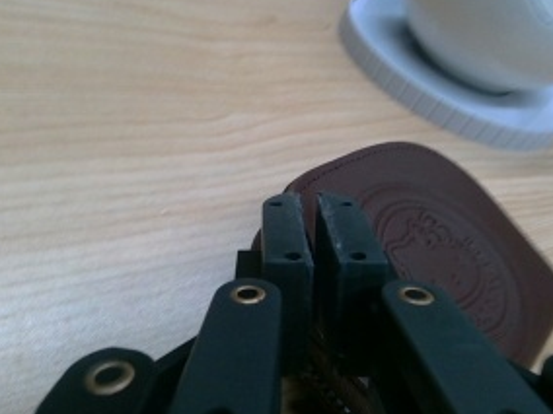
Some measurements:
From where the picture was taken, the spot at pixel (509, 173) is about 23.8cm away.
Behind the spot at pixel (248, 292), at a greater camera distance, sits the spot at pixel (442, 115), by 16.9cm.
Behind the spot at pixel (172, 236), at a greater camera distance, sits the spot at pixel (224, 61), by 7.9cm.
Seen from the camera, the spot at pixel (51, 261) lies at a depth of 12.6cm.
